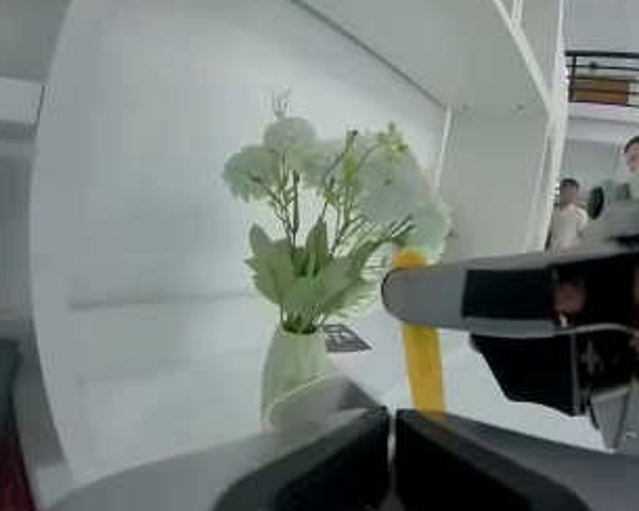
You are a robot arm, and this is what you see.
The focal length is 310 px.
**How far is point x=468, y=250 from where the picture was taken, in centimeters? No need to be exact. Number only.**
66

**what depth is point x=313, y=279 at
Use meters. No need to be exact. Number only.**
0.21

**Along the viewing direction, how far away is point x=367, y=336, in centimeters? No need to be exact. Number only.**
52

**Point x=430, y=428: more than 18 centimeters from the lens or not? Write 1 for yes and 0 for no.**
0

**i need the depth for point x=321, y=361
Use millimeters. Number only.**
253

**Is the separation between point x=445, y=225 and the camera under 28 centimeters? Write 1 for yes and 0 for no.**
1

